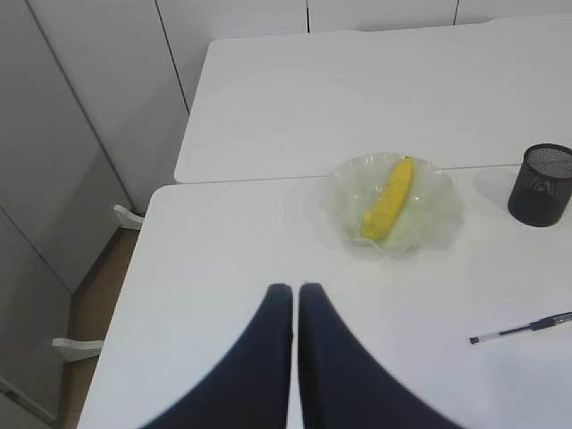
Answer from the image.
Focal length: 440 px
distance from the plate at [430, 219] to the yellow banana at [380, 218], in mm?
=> It comes to 100mm.
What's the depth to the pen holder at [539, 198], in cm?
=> I'd estimate 66.0cm.
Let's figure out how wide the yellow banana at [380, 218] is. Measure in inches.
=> roughly 1.6in
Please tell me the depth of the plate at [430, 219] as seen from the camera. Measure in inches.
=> 28.1in or so.
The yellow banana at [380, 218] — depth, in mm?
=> I'd say 671mm.
